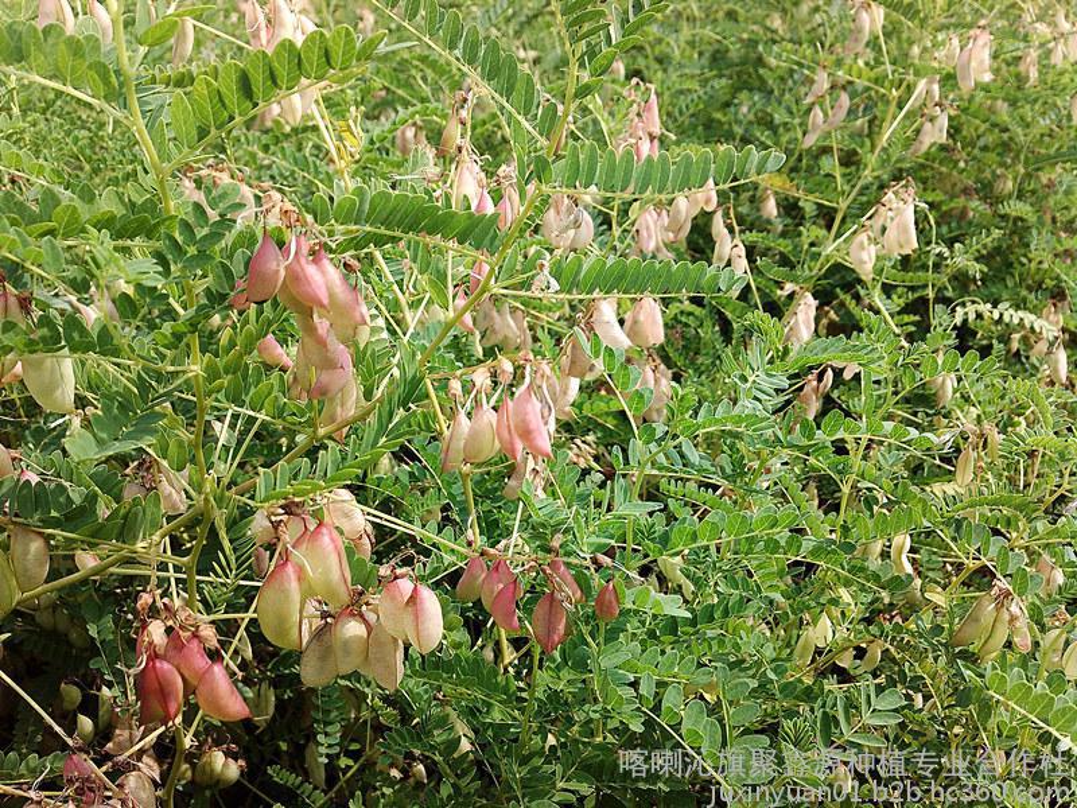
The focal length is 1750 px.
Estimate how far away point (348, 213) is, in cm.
51.1
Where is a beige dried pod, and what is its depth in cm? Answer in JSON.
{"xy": [385, 657], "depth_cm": 50.7}
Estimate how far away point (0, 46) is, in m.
0.467
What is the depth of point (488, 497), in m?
0.661
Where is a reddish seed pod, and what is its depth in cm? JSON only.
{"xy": [282, 605], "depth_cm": 49.3}
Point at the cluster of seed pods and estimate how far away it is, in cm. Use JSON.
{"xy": [314, 318], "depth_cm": 49.7}
